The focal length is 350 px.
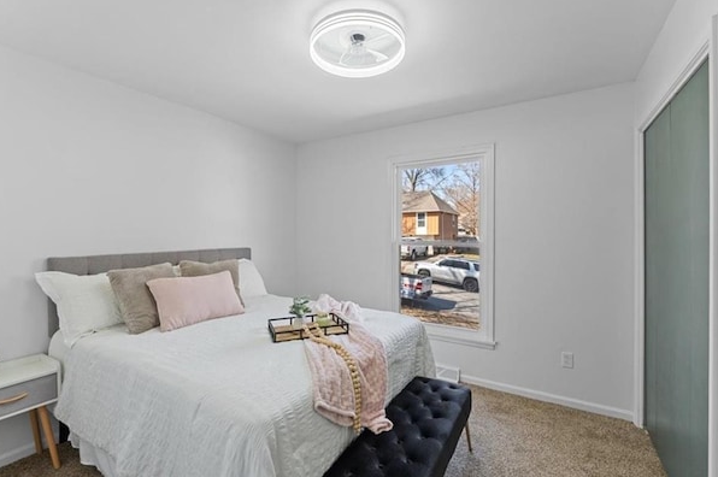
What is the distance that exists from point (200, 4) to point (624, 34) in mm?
2277

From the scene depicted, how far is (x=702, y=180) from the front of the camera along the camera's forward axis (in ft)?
4.81

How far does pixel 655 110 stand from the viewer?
2.05 metres

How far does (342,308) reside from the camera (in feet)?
8.33

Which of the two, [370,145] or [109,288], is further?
[370,145]

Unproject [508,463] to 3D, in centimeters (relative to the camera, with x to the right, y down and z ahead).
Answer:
(89, 133, 213)

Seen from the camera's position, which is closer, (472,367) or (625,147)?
(625,147)

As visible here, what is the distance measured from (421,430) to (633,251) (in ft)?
6.82

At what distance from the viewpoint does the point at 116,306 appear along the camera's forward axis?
2228mm

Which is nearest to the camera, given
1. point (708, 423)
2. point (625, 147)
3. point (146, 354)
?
point (708, 423)

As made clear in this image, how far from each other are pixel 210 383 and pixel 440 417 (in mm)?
1132

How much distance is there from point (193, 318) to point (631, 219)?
3.13 meters

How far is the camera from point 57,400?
1957 millimetres

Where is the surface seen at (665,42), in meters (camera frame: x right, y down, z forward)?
(1.61, -1.03, 1.87)

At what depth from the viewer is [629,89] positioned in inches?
102

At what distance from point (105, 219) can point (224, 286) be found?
991mm

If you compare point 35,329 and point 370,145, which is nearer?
point 35,329

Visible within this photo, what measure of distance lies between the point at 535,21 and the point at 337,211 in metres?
2.57

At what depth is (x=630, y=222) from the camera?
8.53ft

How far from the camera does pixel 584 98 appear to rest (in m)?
2.73

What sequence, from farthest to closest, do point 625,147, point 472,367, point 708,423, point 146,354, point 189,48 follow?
1. point 472,367
2. point 625,147
3. point 189,48
4. point 146,354
5. point 708,423

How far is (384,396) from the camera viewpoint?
1847mm

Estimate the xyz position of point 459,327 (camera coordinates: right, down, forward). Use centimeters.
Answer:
(96, 85, 341)
